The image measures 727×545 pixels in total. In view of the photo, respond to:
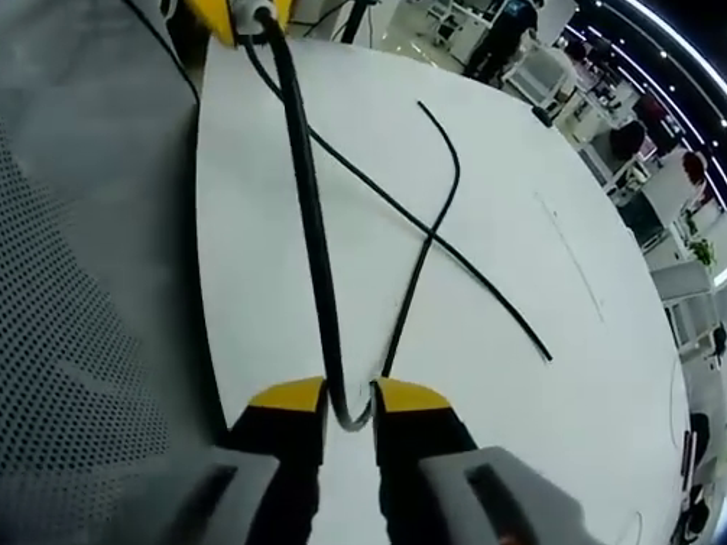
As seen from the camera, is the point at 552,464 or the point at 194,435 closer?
the point at 194,435

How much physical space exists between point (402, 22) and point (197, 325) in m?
5.767

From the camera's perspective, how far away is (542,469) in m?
0.247

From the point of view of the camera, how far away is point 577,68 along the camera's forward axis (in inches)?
81.85

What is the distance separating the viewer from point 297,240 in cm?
27.6

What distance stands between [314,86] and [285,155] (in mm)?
188

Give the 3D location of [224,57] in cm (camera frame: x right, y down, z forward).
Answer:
(-23.6, -36.2, 38.1)

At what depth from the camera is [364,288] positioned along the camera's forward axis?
0.279 m

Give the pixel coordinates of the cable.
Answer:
(312, 216)

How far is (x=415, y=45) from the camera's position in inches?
130.96

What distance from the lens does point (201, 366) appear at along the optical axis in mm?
206

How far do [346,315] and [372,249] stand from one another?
78mm

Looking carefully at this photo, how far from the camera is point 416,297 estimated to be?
0.971 ft

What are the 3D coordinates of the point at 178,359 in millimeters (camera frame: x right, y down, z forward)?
(-131, 65, 184)

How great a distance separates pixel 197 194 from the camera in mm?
256

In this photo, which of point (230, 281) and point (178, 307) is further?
point (230, 281)

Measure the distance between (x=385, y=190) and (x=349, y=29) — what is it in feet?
2.052

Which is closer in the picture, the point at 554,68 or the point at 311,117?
the point at 311,117
